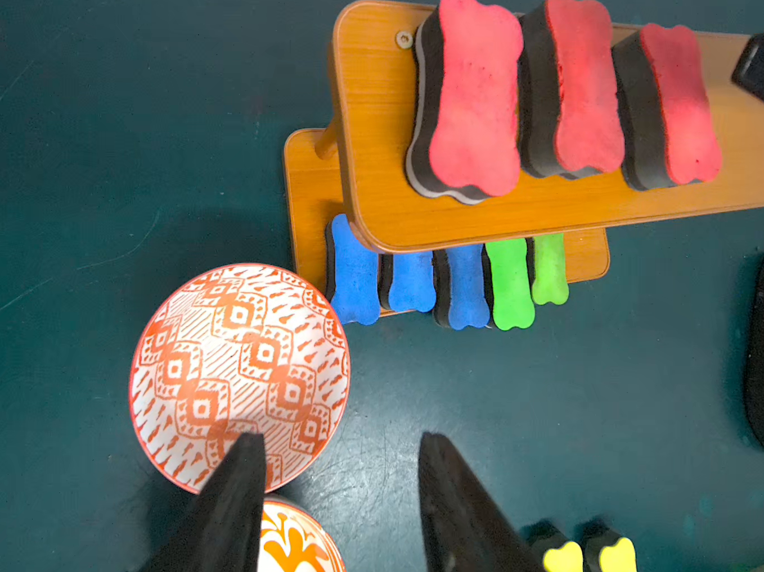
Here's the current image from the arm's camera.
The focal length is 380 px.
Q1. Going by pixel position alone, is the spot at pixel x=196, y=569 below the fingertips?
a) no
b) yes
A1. b

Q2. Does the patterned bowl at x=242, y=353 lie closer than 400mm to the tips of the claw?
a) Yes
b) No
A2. a

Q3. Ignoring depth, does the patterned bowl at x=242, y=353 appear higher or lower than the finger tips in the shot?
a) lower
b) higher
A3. b

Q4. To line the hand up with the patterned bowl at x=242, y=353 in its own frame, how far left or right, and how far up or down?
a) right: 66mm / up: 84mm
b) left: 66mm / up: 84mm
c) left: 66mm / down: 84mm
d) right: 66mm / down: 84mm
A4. c

